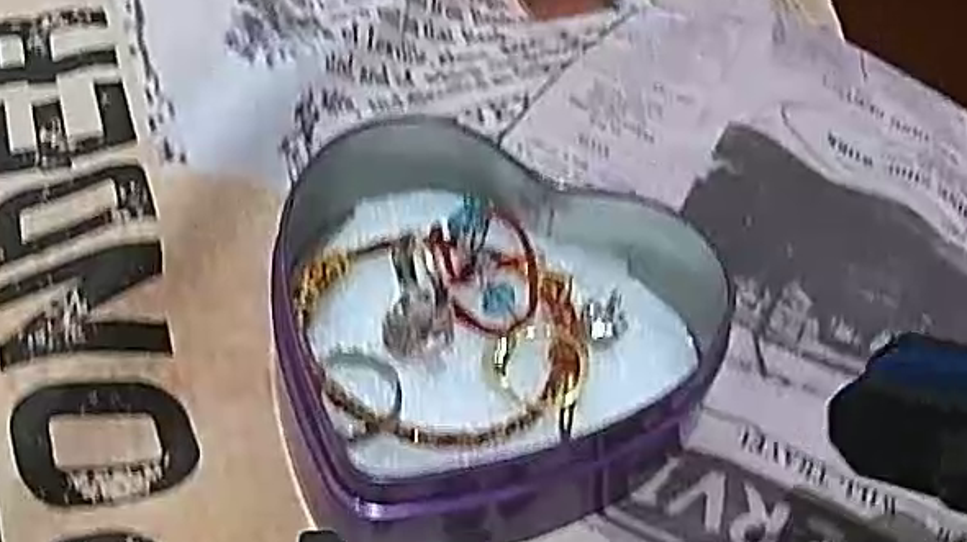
Prompt: Is the heart-shaped jewelry box at x=613, y=257 narrow enough for the jaws at an opening of 21 centimetres? Reply YES or NO.
Response: YES

Prompt: Does the heart-shaped tin at x=523, y=495 come in narrower than 6.2 centimetres? Reply YES or NO.
Response: NO

Prompt: If the robot picked up the heart-shaped tin at x=523, y=495 and carried it over to the heart-shaped jewelry box at x=613, y=257, would it move up or down in the image?
Response: up

